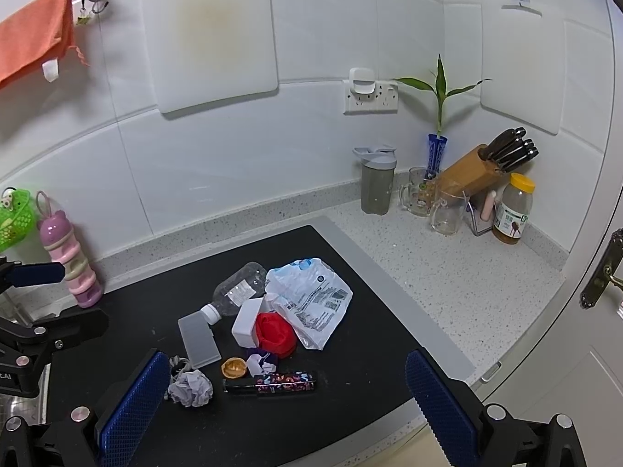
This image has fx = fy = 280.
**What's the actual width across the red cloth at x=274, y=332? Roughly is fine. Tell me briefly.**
0.07 m or so.

